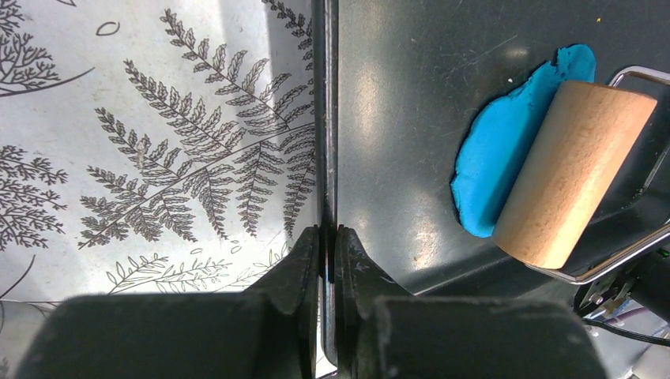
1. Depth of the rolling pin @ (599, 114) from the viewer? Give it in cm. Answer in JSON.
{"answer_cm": 15.8}
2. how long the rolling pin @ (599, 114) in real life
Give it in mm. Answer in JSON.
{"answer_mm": 94}
